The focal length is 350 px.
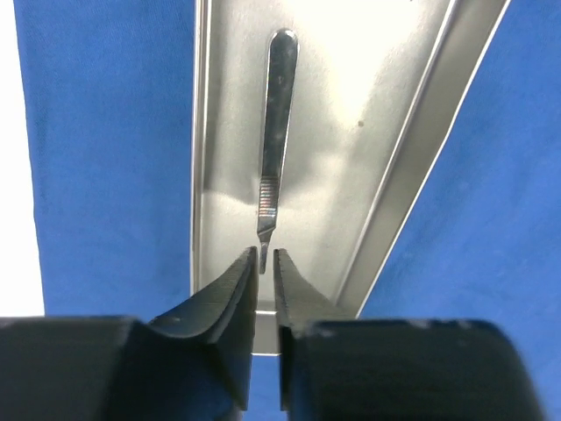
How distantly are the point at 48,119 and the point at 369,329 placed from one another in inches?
6.14

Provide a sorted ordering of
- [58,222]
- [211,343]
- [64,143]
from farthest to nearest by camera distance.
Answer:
[58,222] > [64,143] > [211,343]

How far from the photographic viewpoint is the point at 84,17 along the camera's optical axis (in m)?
0.119

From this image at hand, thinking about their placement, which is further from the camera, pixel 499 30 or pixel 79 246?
pixel 79 246

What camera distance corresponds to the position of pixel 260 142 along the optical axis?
0.498ft

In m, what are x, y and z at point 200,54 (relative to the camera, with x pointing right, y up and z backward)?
(-0.029, 0.060, -0.128)

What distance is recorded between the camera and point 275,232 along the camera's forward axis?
0.184m

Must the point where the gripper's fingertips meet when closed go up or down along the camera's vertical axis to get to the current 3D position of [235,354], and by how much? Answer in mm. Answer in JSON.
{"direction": "down", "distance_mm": 19}

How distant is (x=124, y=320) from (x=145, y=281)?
0.176 meters

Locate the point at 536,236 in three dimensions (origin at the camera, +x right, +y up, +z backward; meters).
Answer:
(0.147, -0.012, -0.194)

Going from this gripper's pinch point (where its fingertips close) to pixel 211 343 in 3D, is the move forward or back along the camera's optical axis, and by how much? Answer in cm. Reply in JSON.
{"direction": "back", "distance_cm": 9.0}

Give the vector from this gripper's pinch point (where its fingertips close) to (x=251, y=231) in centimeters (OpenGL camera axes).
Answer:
(-1.0, 0.8, -3.3)

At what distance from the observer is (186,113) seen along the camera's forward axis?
0.141m

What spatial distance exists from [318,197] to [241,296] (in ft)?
0.284

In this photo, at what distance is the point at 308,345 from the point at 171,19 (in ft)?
0.415

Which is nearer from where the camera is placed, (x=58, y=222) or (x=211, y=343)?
(x=211, y=343)

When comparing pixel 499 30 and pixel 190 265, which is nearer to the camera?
pixel 499 30

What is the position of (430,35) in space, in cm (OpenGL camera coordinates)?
(5.7, 6.7, -12.8)

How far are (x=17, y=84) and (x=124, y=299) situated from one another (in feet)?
0.414

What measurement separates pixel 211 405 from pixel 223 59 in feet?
0.378

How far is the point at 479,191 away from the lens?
0.566 feet

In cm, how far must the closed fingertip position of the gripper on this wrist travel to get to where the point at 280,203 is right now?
3.3

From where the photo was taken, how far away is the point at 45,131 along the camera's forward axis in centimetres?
14.2

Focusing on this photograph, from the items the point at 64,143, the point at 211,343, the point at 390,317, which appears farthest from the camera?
the point at 390,317

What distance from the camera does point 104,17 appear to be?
0.119m

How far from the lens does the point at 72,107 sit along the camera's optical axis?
137 millimetres

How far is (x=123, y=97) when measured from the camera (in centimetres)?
13.6
